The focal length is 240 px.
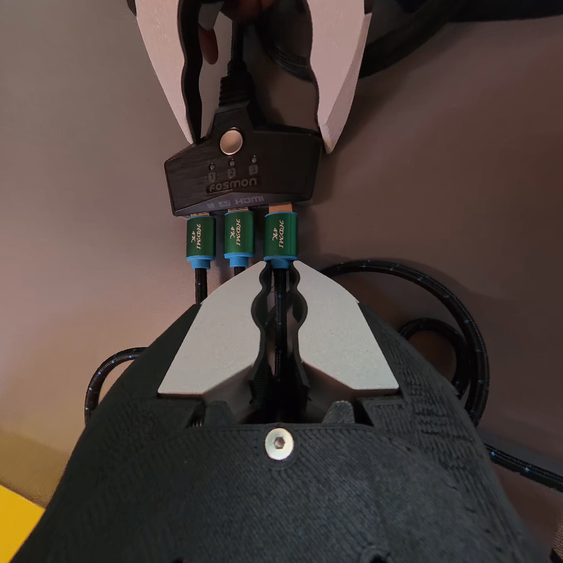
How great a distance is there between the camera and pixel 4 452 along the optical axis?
0.20 m

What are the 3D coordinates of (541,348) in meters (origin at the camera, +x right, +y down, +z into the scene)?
(0.130, 0.033, 0.118)

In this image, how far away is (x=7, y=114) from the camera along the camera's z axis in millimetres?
210

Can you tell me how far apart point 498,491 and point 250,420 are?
121 millimetres

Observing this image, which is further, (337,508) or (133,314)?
(133,314)

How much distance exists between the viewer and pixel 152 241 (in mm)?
173

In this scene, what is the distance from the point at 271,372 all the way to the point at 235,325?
65 millimetres

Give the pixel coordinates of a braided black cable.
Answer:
(279, 320)

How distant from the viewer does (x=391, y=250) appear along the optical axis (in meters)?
0.14

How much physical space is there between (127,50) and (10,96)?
12.6 cm

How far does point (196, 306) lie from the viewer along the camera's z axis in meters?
0.09

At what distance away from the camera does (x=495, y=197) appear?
0.12 metres

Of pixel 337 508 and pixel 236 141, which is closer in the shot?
pixel 337 508

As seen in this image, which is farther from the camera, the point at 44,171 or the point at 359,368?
the point at 44,171

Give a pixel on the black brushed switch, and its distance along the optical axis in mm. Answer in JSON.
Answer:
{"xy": [243, 179], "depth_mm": 135}

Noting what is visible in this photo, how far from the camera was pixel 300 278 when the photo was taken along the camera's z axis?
0.361 feet

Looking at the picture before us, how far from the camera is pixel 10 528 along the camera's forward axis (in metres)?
0.17

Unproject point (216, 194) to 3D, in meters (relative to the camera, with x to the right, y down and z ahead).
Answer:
(-0.038, -0.051, 0.139)

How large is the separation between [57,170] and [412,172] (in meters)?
0.27
